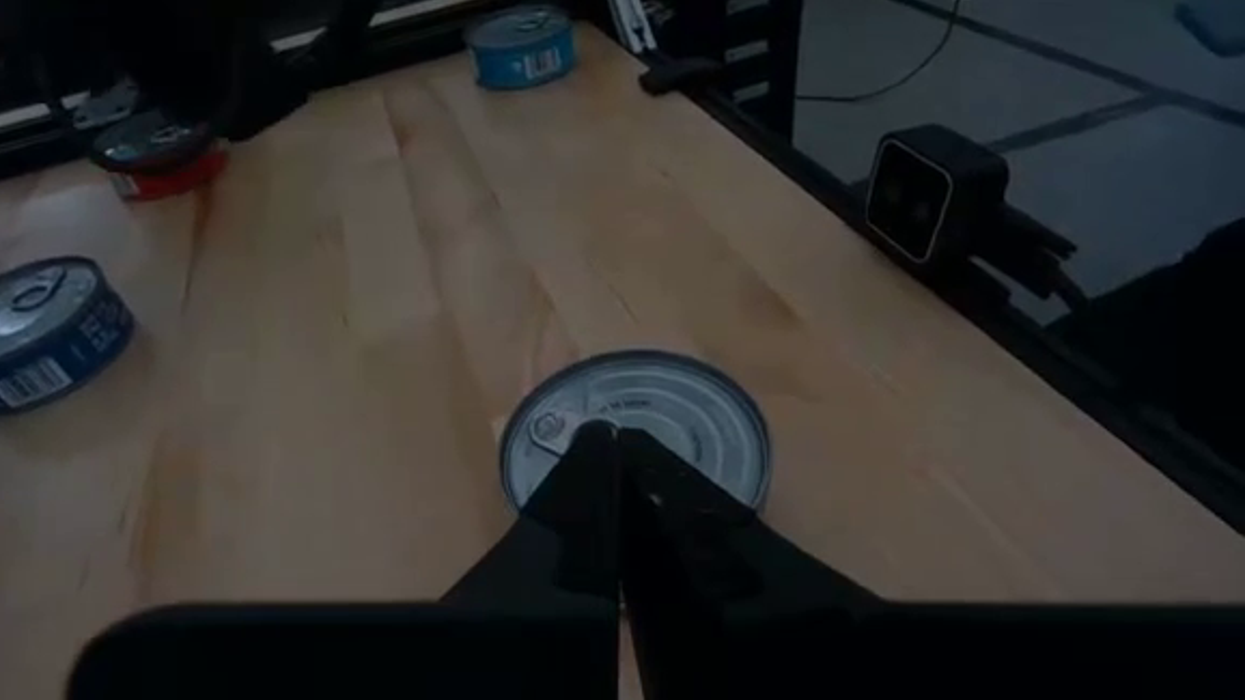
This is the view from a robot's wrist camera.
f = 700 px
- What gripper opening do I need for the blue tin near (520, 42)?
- 7.7 cm
